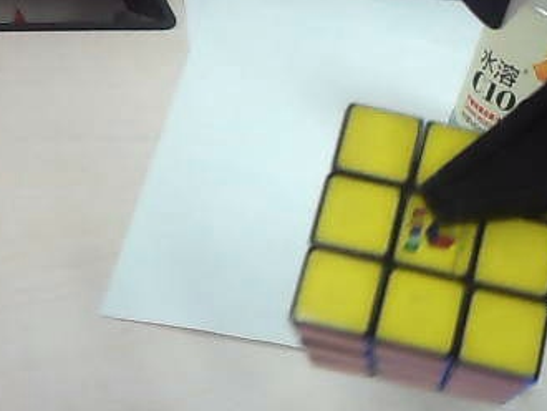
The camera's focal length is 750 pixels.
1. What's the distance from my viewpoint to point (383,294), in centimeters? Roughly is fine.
Roughly 17 cm from the viewpoint.
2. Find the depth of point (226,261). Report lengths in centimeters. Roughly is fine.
38 cm.
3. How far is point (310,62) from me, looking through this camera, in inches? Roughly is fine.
Somewhere near 21 in.
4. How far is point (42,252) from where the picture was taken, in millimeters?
Looks like 364 mm.
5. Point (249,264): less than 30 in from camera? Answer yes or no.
Yes.
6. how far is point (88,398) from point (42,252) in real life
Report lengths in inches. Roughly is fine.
Best guess: 3 in.
